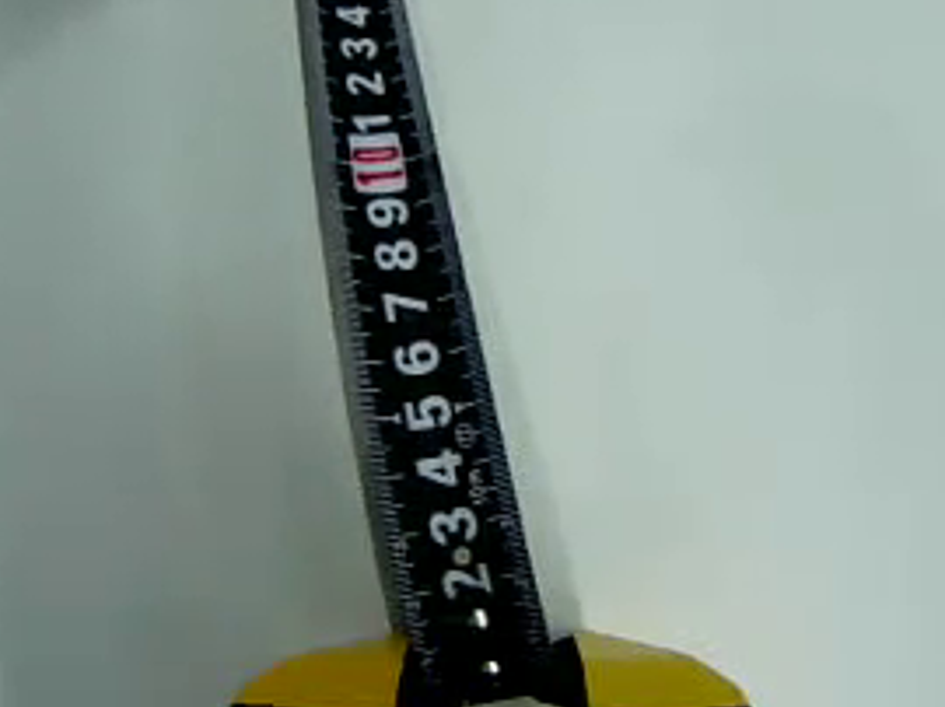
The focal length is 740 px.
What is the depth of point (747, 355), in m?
0.139
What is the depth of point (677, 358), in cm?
13.9
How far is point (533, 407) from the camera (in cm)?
13.7
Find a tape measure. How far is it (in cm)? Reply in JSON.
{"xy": [421, 407], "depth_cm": 12.4}
